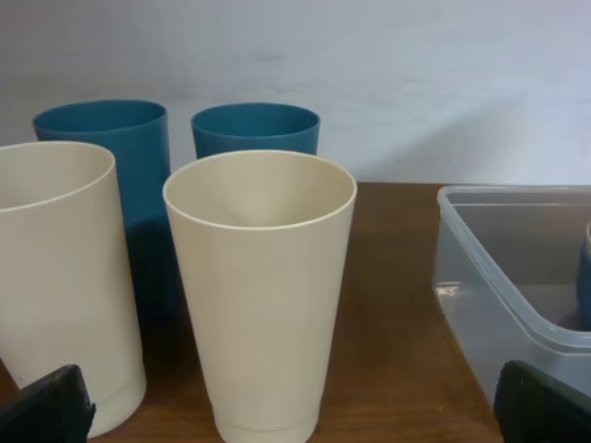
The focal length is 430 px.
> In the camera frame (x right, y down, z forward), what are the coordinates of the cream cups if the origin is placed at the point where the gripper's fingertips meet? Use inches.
(-4.8, -0.5, 4.1)
